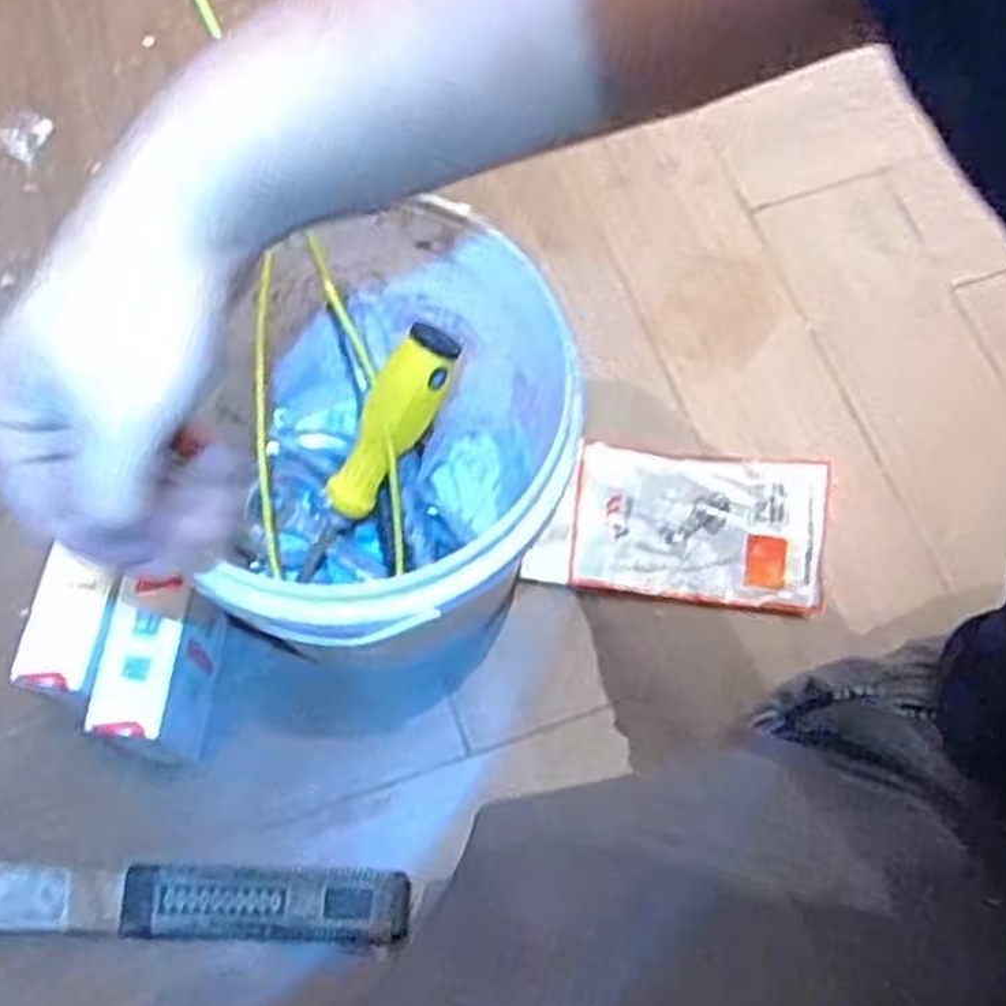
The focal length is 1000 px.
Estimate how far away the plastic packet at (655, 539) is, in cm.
64.3
